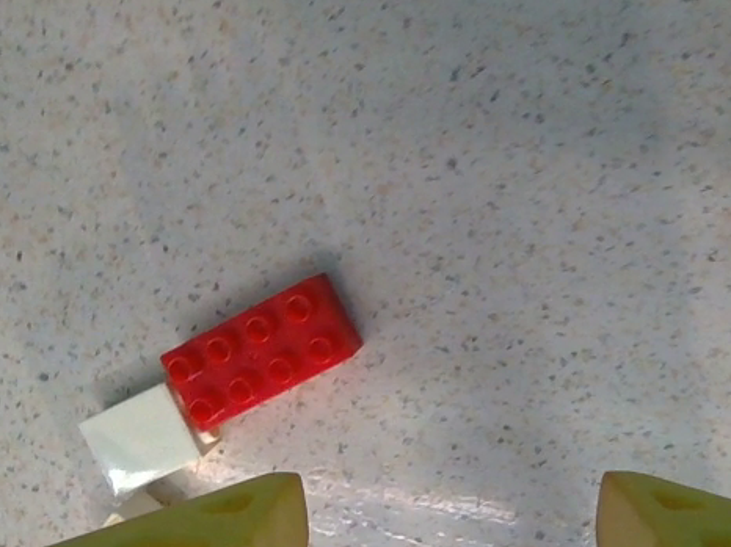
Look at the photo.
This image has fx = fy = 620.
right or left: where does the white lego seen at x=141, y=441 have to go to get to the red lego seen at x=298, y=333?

Right

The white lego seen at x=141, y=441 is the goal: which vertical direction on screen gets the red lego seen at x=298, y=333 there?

Down

